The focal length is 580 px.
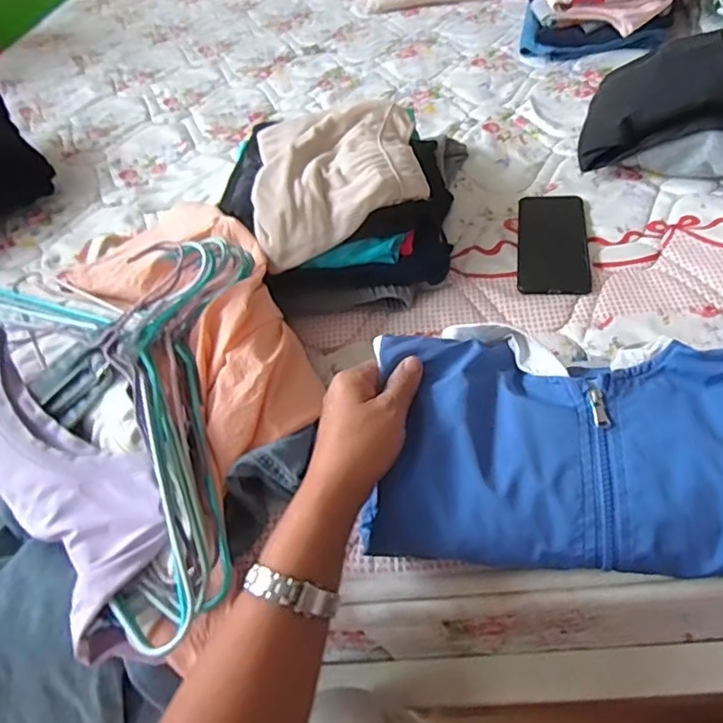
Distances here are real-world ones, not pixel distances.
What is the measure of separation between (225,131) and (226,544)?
699 millimetres

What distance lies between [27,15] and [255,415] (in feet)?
5.76

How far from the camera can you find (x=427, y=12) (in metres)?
1.14

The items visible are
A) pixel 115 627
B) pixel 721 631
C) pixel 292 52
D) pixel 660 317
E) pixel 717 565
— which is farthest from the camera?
pixel 292 52

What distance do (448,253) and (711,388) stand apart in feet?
1.07

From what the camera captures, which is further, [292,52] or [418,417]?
[292,52]

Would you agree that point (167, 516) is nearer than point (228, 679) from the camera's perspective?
No

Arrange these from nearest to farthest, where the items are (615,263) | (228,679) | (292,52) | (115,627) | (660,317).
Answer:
1. (228,679)
2. (115,627)
3. (660,317)
4. (615,263)
5. (292,52)

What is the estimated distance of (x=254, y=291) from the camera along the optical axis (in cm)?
54.4

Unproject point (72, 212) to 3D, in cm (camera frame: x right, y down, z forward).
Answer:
(-38.8, -20.8, 83.5)

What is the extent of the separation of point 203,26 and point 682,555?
133.6 centimetres

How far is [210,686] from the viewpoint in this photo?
33.8 cm

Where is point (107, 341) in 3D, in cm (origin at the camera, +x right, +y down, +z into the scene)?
(-20.2, -2.0, 50.6)

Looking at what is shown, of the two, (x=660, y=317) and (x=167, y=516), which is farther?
(x=660, y=317)

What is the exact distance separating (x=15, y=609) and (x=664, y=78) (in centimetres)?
82.6

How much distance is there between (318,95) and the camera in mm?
959

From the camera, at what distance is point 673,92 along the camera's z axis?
2.020 ft

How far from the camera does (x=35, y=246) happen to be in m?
0.80

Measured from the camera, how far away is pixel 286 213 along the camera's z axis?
564 mm

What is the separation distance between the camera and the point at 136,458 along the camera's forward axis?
0.47m

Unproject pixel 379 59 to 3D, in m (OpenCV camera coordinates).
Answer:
(0.034, -0.556, 1.014)

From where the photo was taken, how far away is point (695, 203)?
62.0 cm

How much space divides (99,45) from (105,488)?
1117 mm
